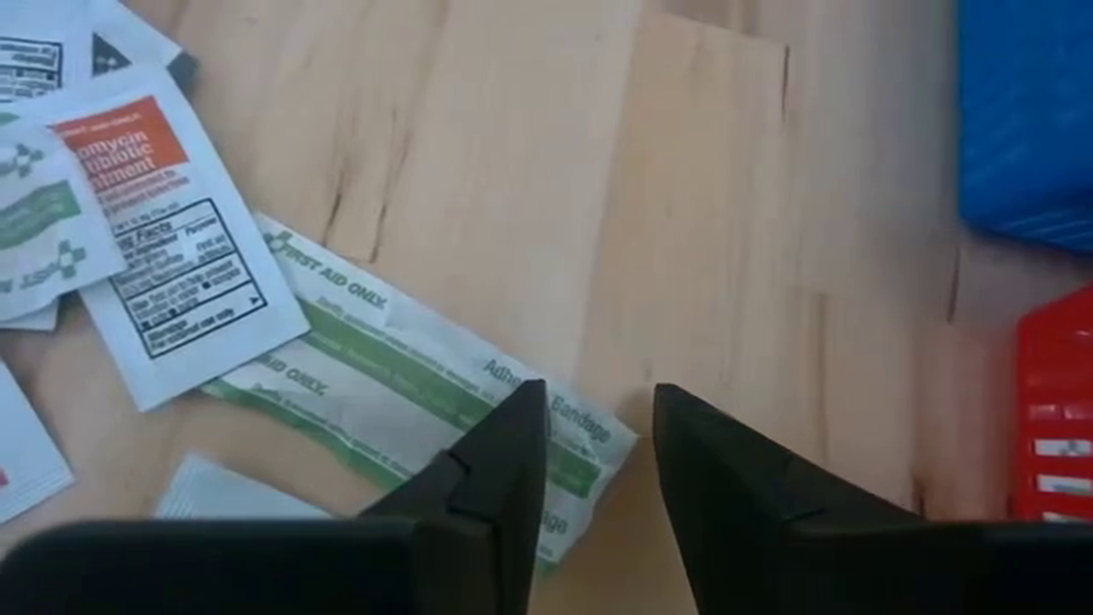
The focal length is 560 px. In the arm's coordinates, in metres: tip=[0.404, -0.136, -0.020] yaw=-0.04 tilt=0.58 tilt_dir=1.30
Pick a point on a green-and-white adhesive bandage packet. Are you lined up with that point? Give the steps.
Green-and-white adhesive bandage packet: pixel (388, 381)
Where the gripper would land: (601, 402)
Gap right in the picture ≈ -0.040 m
Gap up in the picture ≈ 0.003 m
Picture right, in the arm's axes = (cos(yaw), sin(yaw)) = (cos(-0.04), sin(-0.04)) = (0.999, -0.040)
Picture up, in the arm's axes = (-sin(yaw), cos(yaw)) = (0.040, 0.999)
Move = gap right * picture right + gap up * picture up = -0.040 * (0.999, -0.040) + 0.003 * (0.040, 0.999) = (-0.040, 0.005) m
Target = tip + move = (0.404, -0.136) + (-0.040, 0.005) = (0.364, -0.131) m
Length of the move = sqrt((-0.040)^2 + 0.005^2) = 0.040 m
Lined up (within 0.02 m)? 0.040 >= 0.02, so no
